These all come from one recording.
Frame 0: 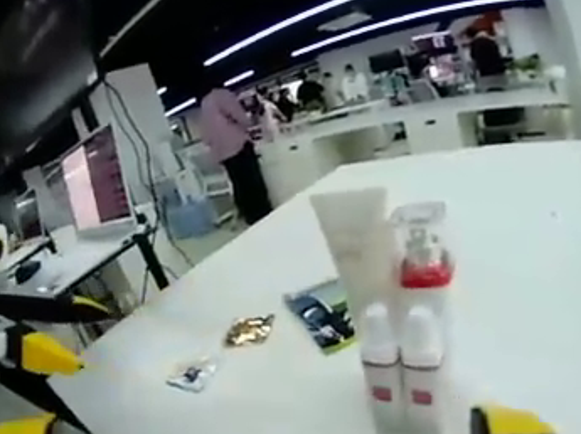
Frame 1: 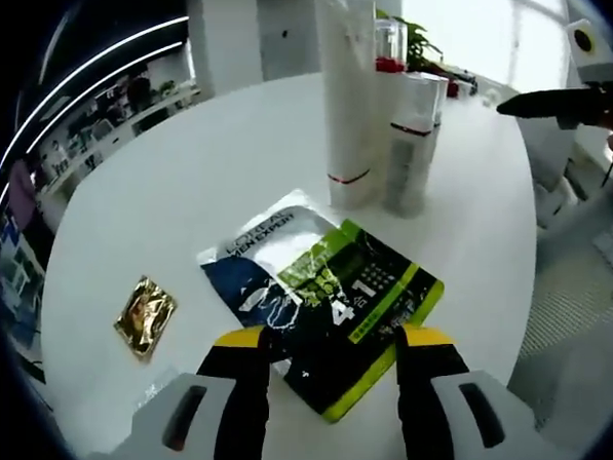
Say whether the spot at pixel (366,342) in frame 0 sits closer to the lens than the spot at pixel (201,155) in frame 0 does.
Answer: yes
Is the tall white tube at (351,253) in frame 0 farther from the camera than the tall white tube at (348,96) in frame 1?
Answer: yes
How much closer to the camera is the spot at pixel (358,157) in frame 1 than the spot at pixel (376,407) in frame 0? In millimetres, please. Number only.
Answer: 82
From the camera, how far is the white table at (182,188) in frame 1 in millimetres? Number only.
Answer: 260
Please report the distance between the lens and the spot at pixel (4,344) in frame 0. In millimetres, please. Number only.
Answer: 188
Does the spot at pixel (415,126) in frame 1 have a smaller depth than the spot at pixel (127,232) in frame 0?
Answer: yes
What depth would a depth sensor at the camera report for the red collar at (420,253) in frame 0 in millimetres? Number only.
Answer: 227
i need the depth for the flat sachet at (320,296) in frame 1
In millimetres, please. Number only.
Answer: 137
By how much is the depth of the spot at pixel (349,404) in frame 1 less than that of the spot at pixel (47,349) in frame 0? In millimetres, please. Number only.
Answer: 109
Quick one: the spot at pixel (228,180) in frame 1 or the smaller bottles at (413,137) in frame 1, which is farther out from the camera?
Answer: spot at pixel (228,180) in frame 1
